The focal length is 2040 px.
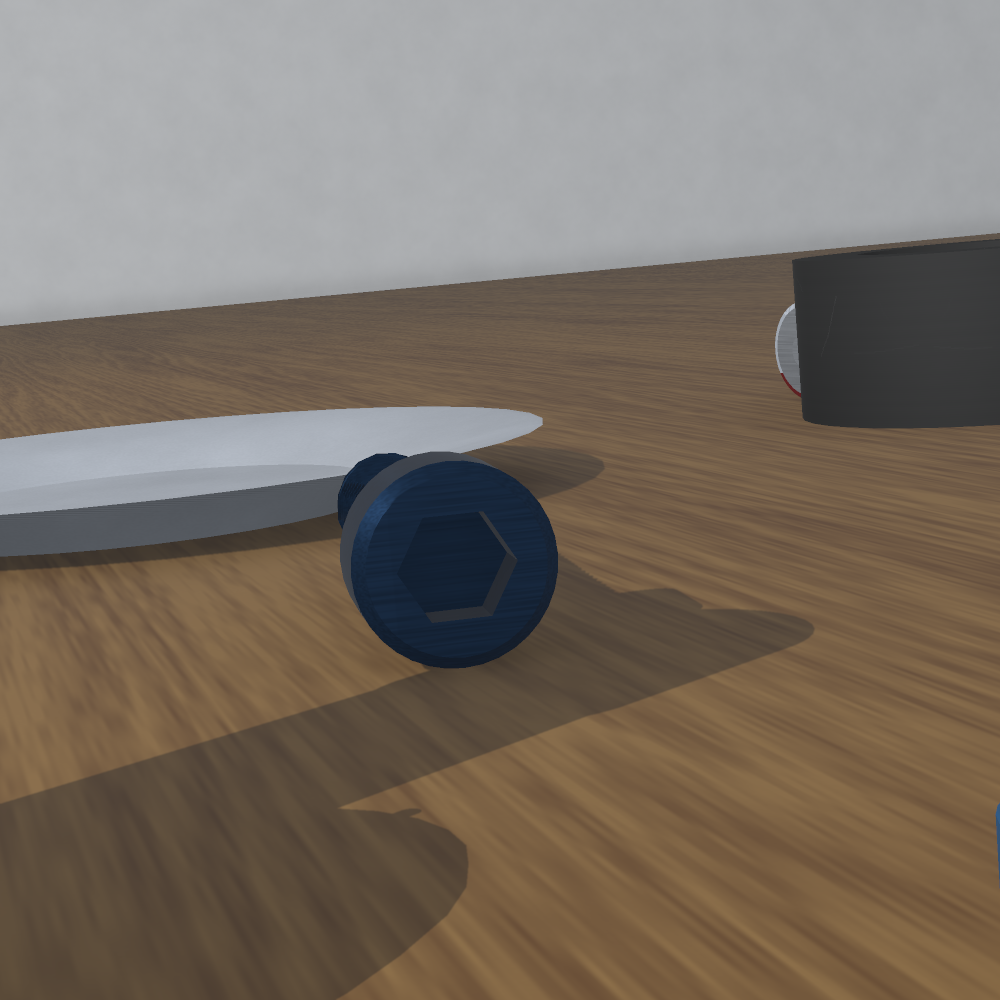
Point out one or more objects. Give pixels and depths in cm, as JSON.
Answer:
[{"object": "bolt", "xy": [445, 556], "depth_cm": 30.6}]

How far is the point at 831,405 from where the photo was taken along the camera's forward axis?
1.936 feet

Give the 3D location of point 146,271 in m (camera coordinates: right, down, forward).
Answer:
(-0.489, -0.316, 2.817)

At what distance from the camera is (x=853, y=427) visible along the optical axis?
0.582m

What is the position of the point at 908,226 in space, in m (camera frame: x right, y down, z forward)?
(0.632, -0.423, 3.151)

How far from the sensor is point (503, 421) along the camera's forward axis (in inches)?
21.37

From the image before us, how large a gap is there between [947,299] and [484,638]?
0.296m

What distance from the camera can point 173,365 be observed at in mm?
1279

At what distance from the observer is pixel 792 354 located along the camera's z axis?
68.2 centimetres

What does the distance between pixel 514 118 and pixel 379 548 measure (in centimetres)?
271.2

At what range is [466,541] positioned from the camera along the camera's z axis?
1.006ft

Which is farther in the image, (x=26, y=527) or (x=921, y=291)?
(x=921, y=291)

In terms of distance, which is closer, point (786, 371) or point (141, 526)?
point (141, 526)

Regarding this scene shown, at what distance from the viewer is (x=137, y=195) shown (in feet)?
9.196

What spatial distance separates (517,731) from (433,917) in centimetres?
7.0

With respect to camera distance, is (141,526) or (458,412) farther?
(458,412)

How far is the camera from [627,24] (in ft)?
9.794

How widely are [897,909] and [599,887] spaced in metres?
0.029
